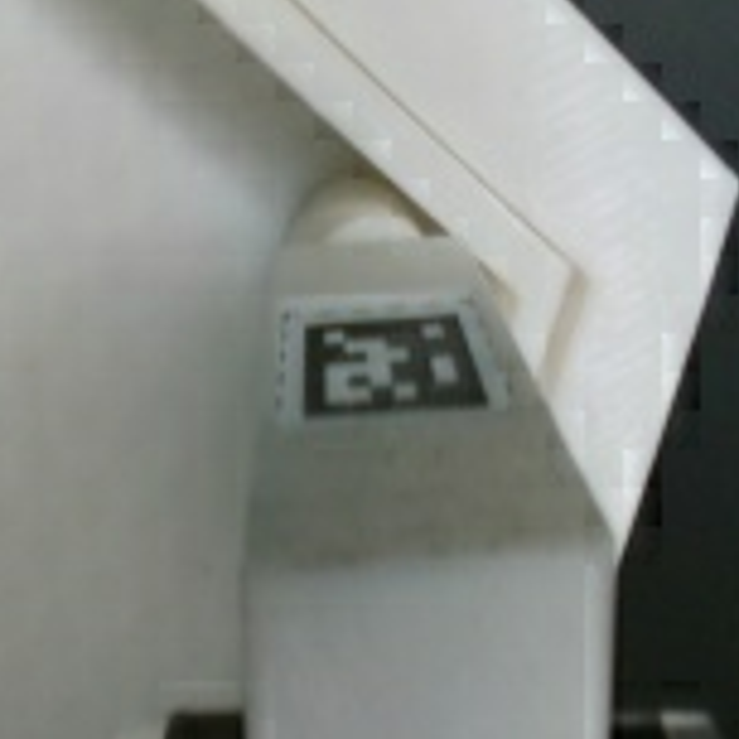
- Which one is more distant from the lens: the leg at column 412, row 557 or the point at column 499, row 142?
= point at column 499, row 142
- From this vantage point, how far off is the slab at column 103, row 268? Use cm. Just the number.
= 14.4
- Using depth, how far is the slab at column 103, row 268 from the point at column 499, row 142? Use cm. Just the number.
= 7.5
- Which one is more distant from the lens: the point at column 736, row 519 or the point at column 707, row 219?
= point at column 736, row 519
